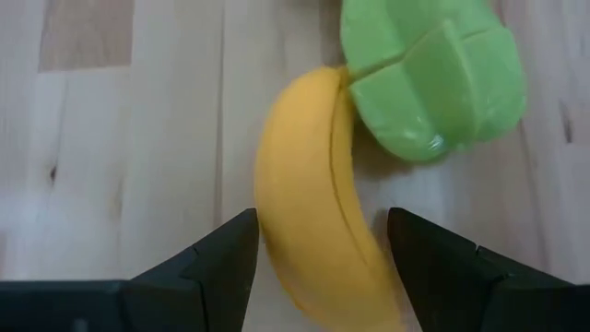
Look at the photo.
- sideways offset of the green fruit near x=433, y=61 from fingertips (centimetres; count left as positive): -3.0
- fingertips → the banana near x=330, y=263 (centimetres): 2.2
